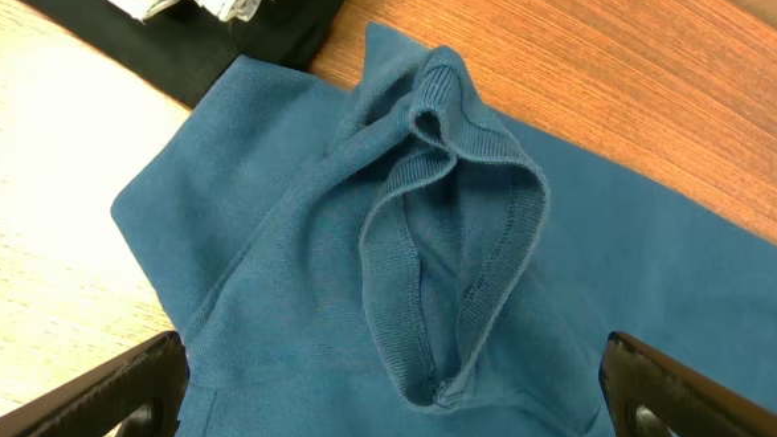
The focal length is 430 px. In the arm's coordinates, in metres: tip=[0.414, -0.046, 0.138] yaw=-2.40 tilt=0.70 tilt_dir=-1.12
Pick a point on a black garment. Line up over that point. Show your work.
Black garment: at (178, 49)
Going straight down, the gripper lands at: (337, 320)
Offset right in the image ≈ -0.087 m
Offset up in the image ≈ 0.135 m
Image right, in the arm's axes = (cos(yaw), sin(yaw)) = (cos(-2.40), sin(-2.40)) = (-0.737, -0.675)
Image up, in the arm's axes = (-sin(yaw), cos(yaw)) = (0.675, -0.737)
Move = offset right * image right + offset up * image up = -0.087 * (-0.737, -0.675) + 0.135 * (0.675, -0.737) = (0.155, -0.041) m
New position = tip + move = (0.414, -0.046) + (0.155, -0.041) = (0.569, -0.087) m
Distance to move = sqrt(0.155^2 + (-0.041)^2) = 0.160 m
Lined up before moving (within 0.02 m)? 0.160 >= 0.02, so no
